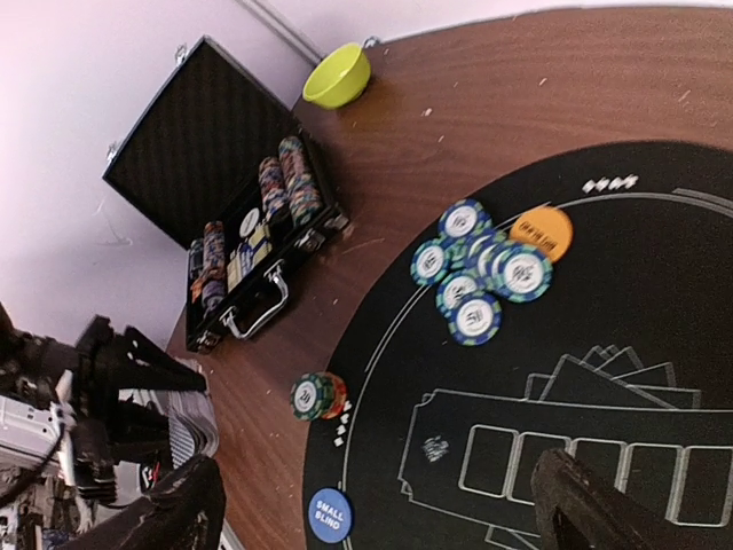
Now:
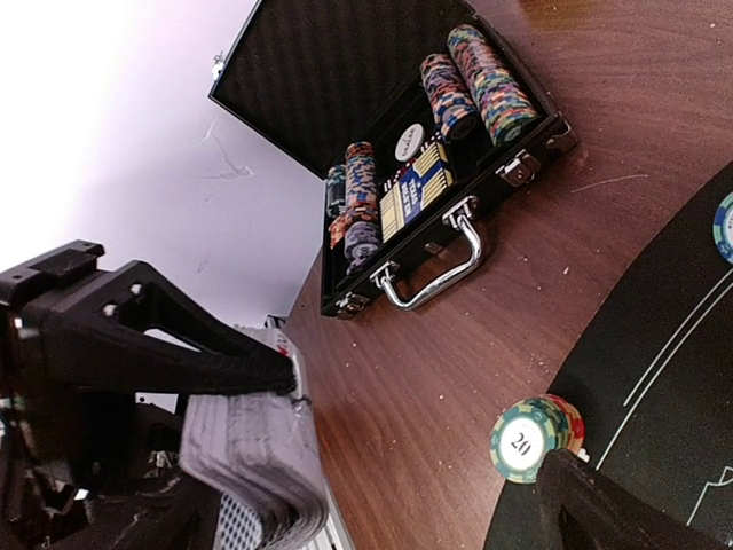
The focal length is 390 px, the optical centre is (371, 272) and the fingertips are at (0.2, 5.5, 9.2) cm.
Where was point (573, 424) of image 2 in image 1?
[338, 385]
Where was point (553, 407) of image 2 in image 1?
[323, 375]
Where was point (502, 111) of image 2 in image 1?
[300, 205]
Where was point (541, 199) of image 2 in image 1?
[324, 260]
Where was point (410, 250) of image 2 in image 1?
[245, 298]
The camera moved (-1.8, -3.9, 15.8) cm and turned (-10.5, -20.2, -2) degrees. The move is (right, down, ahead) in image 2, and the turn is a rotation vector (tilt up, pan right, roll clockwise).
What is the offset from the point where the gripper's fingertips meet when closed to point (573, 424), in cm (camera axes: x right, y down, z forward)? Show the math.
In image 1: (338, 385)
Lens distortion: too large to triangulate
Estimated depth ≈ 17.0 cm
Right of the camera ≈ 10.3 cm
Down from the camera ≈ 7.8 cm
From the fingertips = (right, down, depth) - fingertips = (10.3, 7.8, 17.0) - (0.2, 5.5, 9.2) = (10.1, 2.3, 7.8) cm
Is that point where the fingertips would close? no
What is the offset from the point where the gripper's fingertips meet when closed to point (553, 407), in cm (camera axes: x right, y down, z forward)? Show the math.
In image 1: (323, 375)
Lens distortion: too large to triangulate
Estimated depth ≈ 17.3 cm
Right of the camera ≈ 9.1 cm
Down from the camera ≈ 6.8 cm
From the fingertips = (right, down, depth) - fingertips = (9.1, 6.8, 17.3) - (0.2, 5.5, 9.2) = (8.9, 1.3, 8.1) cm
Is that point where the fingertips would close? no
